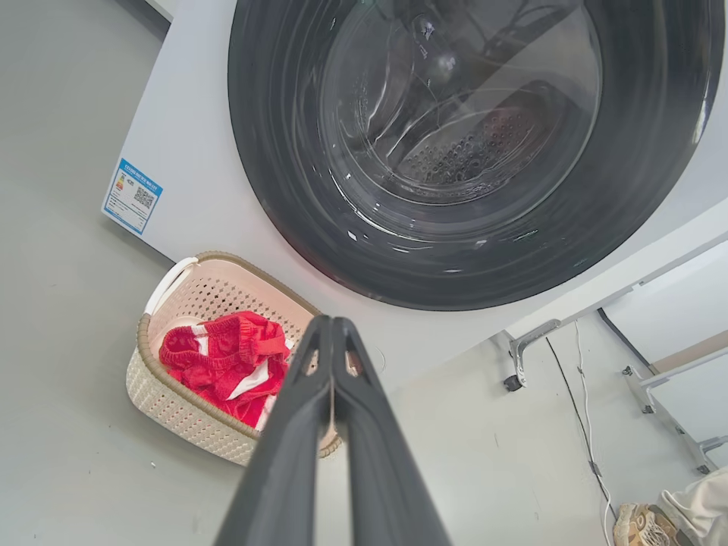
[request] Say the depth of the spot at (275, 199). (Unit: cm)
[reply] 44.5cm
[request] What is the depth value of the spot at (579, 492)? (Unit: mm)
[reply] 1146mm
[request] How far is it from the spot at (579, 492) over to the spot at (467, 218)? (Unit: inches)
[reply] 44.6in
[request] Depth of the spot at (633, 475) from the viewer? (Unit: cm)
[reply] 157.1cm
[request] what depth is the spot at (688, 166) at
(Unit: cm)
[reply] 40.4cm
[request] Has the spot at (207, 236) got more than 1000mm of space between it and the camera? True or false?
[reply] false
